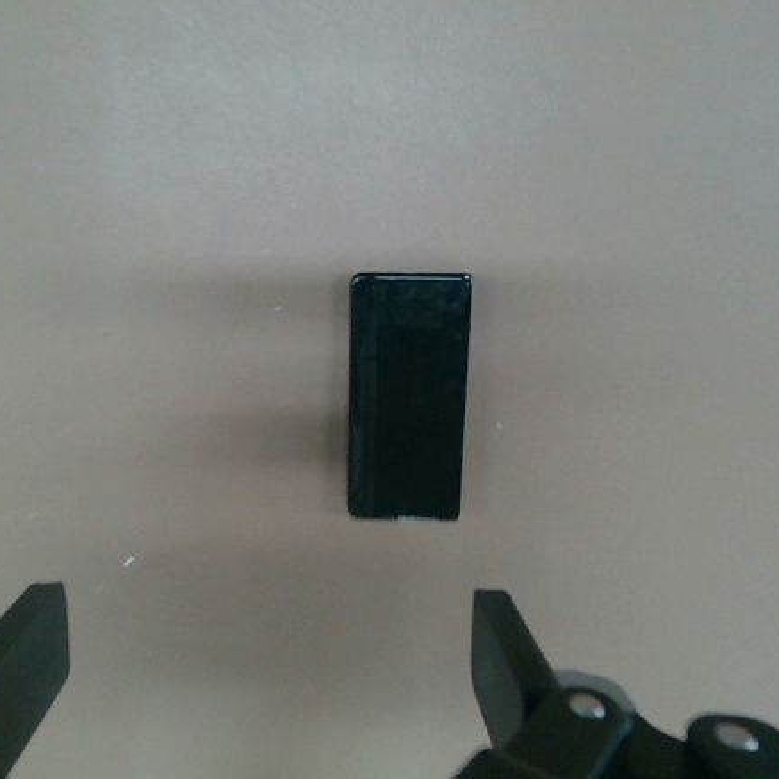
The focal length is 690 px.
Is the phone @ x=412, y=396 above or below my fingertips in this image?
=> above
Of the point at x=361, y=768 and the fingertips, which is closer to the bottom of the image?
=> the point at x=361, y=768
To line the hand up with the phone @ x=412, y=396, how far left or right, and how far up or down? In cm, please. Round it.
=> right 7; up 0
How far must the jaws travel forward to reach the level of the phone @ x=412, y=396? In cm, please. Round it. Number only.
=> 25
